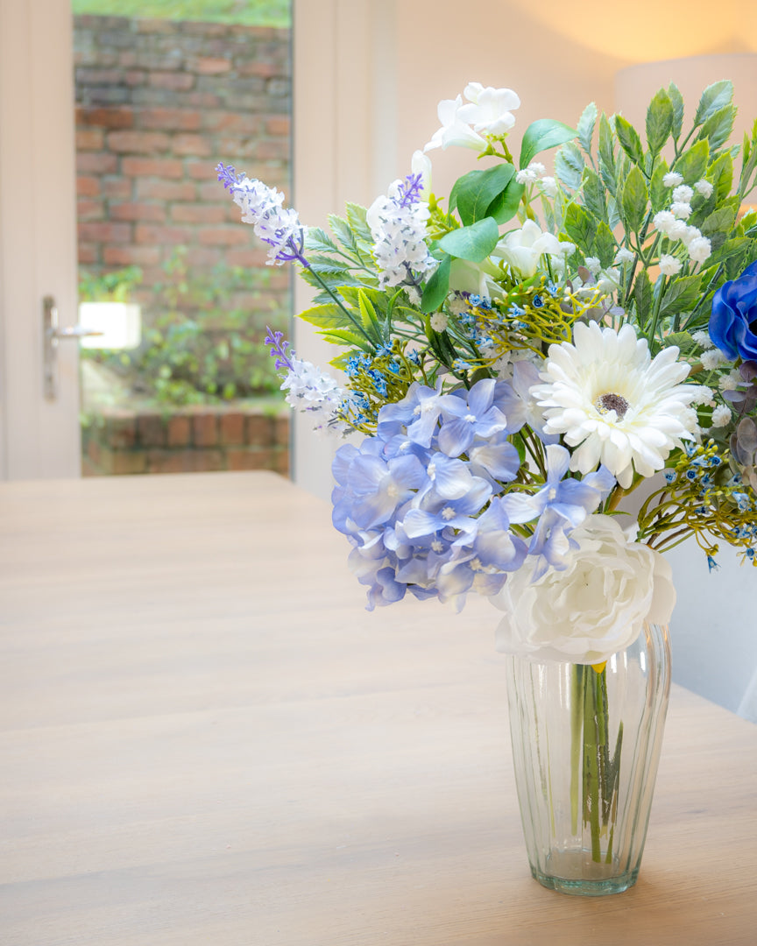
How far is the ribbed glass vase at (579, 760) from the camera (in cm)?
58.2
